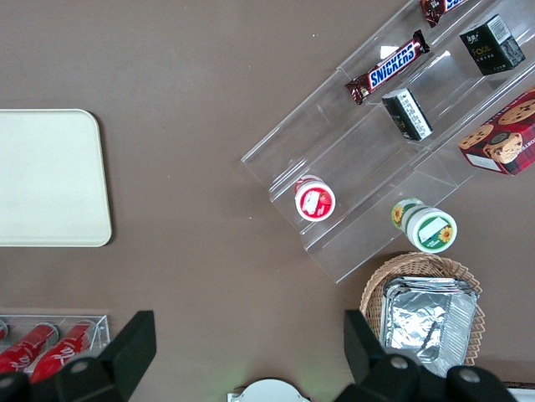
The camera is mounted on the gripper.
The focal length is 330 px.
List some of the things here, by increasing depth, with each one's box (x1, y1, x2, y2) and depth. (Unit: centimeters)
- white green jar: [391, 198, 457, 253]; 37.8 cm
- white red jar: [294, 175, 335, 222]; 41.2 cm
- small black box: [382, 89, 432, 141]; 42.7 cm
- chocolate candy bar: [345, 30, 430, 105]; 49.4 cm
- clear plastic tray: [242, 0, 535, 281]; 59.4 cm
- silver foil package: [380, 277, 478, 377]; 59.5 cm
- wicker basket: [360, 253, 485, 365]; 63.1 cm

